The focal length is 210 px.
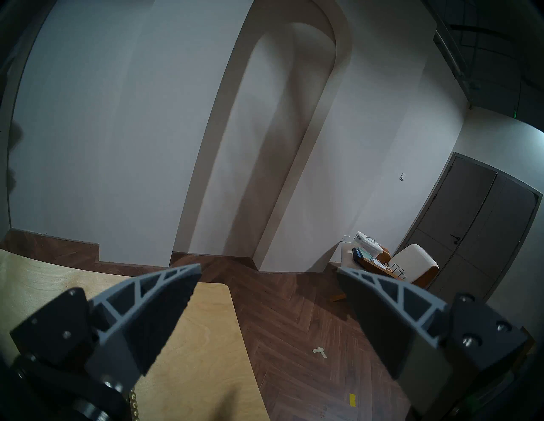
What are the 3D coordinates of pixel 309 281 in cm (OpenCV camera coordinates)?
(39.8, 71.3, 202.8)

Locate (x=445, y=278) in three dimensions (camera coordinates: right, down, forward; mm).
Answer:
(2276, 890, 2307)

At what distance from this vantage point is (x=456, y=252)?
2.256 meters

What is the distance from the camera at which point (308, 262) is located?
210.0 centimetres

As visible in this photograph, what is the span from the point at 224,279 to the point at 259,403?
4.413 feet

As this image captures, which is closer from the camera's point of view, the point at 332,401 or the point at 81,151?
the point at 332,401

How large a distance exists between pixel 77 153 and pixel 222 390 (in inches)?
59.33

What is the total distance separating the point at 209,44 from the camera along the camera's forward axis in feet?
3.276

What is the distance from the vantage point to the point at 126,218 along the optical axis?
4.103 ft

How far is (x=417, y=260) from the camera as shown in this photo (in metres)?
1.710

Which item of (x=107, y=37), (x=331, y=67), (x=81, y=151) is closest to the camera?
(x=107, y=37)

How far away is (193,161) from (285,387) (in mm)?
1407

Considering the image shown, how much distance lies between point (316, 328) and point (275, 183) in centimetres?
119.8

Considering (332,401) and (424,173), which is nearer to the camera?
(332,401)

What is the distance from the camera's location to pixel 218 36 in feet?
3.275

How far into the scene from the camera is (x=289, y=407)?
894mm

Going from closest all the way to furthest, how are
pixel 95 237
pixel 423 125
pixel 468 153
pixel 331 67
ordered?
1. pixel 95 237
2. pixel 331 67
3. pixel 423 125
4. pixel 468 153

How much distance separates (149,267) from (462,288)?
334.4cm

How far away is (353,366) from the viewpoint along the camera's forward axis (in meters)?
1.264

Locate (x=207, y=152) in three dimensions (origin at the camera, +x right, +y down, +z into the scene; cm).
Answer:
(-43.6, -40.8, 144.7)

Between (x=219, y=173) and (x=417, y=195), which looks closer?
(x=219, y=173)

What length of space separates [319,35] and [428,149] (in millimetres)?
2060

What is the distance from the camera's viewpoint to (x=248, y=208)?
178.0 cm
